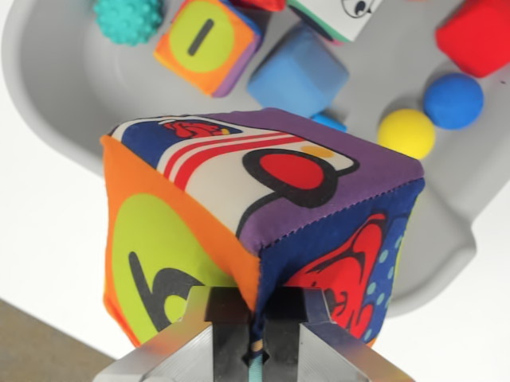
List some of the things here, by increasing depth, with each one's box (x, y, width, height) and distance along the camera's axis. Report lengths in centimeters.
- teal spiky ball: [94, 0, 69, 46], 40.7 cm
- blue cube: [248, 24, 101, 93], 42.8 cm
- red block: [436, 0, 74, 77], 42.9 cm
- blue ball: [424, 73, 60, 57], 43.3 cm
- yellow ball: [378, 109, 57, 50], 44.1 cm
- gray plastic tray: [2, 0, 508, 314], 44.1 cm
- blue ball: [311, 113, 36, 19], 45.4 cm

